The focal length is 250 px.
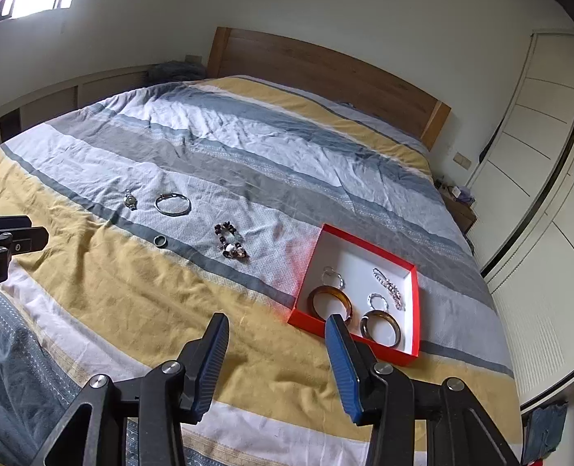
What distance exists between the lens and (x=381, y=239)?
561 millimetres

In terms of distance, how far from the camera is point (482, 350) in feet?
1.25

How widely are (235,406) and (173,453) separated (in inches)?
9.35

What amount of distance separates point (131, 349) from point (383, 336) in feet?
1.18

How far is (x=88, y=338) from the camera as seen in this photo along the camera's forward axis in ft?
0.69

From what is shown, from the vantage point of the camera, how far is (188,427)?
0.18m

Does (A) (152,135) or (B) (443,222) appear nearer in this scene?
(A) (152,135)

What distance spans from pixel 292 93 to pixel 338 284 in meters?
1.38

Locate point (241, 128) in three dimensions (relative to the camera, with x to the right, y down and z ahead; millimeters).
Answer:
(-166, -402, 892)

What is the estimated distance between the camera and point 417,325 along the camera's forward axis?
1.142 feet

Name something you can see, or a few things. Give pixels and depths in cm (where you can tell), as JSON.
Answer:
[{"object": "small ring", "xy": [160, 241]}, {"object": "chain", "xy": [390, 287]}, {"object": "silver bangle", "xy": [173, 204]}, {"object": "red box", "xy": [306, 281]}, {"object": "watch", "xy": [130, 200], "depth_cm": 41.5}, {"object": "beaded bracelet", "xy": [231, 240]}]

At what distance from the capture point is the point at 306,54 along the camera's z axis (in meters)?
1.51

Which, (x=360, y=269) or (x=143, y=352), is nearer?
(x=143, y=352)

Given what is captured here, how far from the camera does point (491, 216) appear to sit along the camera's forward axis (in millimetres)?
1351

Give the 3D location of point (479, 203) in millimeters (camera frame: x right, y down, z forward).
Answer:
(1488, -263, 1526)

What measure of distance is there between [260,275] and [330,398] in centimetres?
20.8

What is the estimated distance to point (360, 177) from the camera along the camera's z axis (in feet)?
2.80

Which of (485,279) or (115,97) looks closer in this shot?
(115,97)
